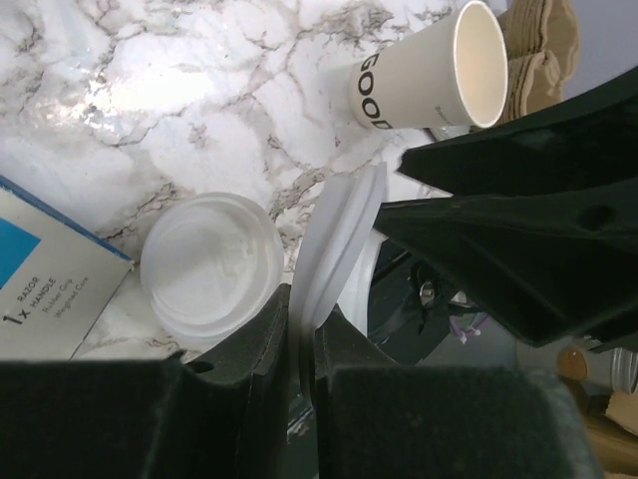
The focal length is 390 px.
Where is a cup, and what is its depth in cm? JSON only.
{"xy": [442, 77], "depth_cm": 27.0}
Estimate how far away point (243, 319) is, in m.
0.254
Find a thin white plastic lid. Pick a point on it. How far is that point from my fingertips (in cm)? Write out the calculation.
Where the fingertips would meet: pixel (304, 293), depth ≈ 14.9 cm
Thin white plastic lid: pixel (211, 268), depth ≈ 25.2 cm
Forward = object depth − fingertip depth = 25.2 − 14.9 = 10.3 cm
Right of the fingertips ≈ -6.4 cm
Down from the fingertips ≈ -0.3 cm
Straight-line distance = √(forward² + right² + down²) = √(10.3² + (-6.4)² + (-0.3)²) = 12.1 cm
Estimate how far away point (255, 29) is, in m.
0.278
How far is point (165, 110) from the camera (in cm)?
23.9
